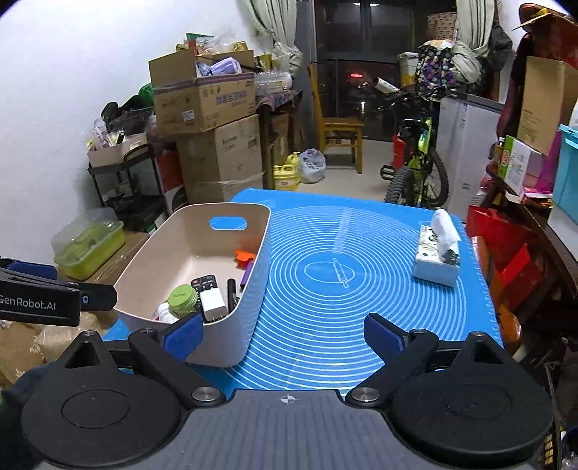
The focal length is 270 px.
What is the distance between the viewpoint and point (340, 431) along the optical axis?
0.046m

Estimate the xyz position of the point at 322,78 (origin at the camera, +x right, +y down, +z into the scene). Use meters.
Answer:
(0.383, -1.988, 2.548)

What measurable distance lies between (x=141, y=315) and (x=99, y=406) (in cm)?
40.7

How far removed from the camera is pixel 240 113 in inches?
45.80

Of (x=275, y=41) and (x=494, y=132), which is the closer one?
(x=494, y=132)

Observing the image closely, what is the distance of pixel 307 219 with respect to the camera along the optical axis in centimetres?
69.2

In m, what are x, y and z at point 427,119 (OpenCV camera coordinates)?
(0.781, -0.767, 1.231)

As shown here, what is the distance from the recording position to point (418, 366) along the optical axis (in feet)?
0.231

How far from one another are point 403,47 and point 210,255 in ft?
10.745

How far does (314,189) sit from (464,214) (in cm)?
107.6

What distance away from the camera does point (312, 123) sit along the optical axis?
2.280 metres

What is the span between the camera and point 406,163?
1095 mm

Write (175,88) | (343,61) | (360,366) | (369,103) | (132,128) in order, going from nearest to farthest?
(360,366), (175,88), (132,128), (343,61), (369,103)

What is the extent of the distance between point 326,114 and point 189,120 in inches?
94.43

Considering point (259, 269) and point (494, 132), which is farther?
point (494, 132)

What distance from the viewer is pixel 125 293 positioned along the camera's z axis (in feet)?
1.164

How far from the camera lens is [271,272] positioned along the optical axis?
0.533 metres
